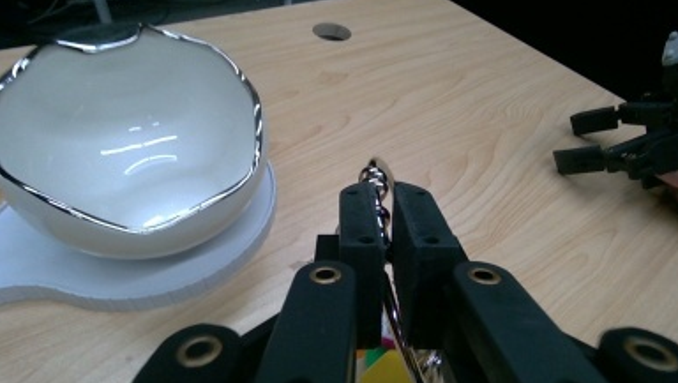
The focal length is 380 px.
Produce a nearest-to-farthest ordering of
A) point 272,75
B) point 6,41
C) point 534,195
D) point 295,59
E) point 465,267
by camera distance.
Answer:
point 465,267 → point 534,195 → point 272,75 → point 295,59 → point 6,41

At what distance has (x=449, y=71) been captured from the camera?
46.0cm

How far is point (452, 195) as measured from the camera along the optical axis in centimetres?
32.2

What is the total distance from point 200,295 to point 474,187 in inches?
9.19

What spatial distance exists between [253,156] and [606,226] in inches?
11.86

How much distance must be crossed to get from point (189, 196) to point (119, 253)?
0.250ft

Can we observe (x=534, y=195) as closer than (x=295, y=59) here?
Yes

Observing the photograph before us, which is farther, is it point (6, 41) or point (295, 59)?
point (6, 41)

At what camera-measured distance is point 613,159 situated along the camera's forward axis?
313 millimetres

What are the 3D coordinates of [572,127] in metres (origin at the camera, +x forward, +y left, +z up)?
(0.414, -0.256, 0.070)

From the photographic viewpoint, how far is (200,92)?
10.02 inches

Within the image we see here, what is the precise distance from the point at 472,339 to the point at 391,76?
404mm

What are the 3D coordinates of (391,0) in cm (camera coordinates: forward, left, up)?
(57.8, -7.9, 28.9)

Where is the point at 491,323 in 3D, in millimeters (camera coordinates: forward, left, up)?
(58, -23, -20)

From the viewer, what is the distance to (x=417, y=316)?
0.266 feet

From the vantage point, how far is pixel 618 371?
5.3cm

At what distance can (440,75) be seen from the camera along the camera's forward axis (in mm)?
451

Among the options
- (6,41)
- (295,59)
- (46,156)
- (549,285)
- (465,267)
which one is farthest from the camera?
(6,41)

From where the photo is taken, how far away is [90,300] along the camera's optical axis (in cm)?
21.4

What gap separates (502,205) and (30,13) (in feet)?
6.316

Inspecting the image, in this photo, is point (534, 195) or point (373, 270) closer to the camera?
point (373, 270)

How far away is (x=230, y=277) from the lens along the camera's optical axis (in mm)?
243

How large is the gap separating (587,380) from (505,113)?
1.357 feet
